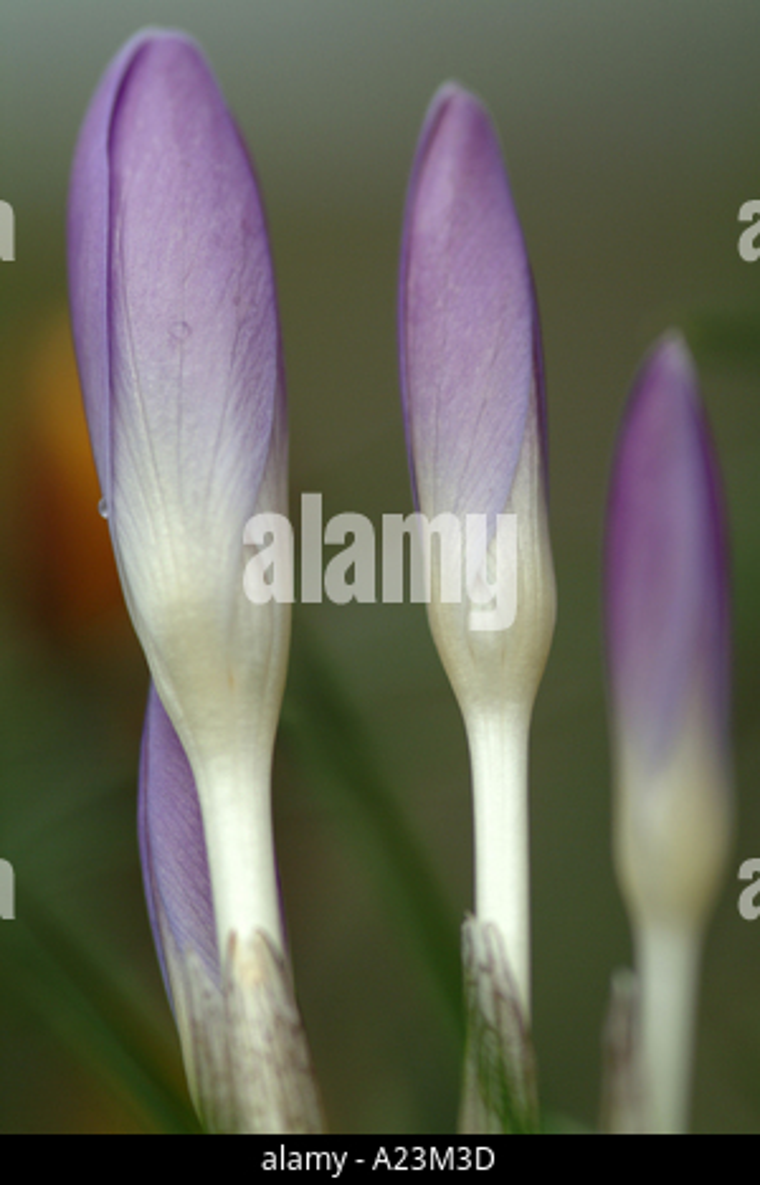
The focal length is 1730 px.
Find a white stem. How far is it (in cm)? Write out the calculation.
Pixel: (502, 834)
Edges: (495, 712), (528, 1019)
Size in the image = √((528 - 495)² + (1019 - 712)²) = 309 px
Real size ≈ 2.3 cm
Distance from the camera = focal length · real size / size in the image = 1730 · 2.3 / 309 = 12.9 cm
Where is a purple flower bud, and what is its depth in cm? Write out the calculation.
Pixel: (191, 548)
Edges: (153, 31), (244, 1125)
Size in the image = √((244 - 153)² + (1125 - 31)²) = 1098 px
Real size ≈ 8.0 cm
Distance from the camera = focal length · real size / size in the image = 1730 · 8.0 / 1098 = 12.6 cm
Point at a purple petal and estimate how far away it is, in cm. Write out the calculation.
Pixel: (171, 282)
Edges: (150, 34), (191, 500)
Size in the image = √((191 - 150)² + (500 - 34)²) = 468 px
Real size ≈ 3.3 cm
Distance from the camera = focal length · real size / size in the image = 1730 · 3.3 / 468 = 12.2 cm
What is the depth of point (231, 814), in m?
0.132
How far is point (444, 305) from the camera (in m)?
0.124
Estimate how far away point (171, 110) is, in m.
0.122
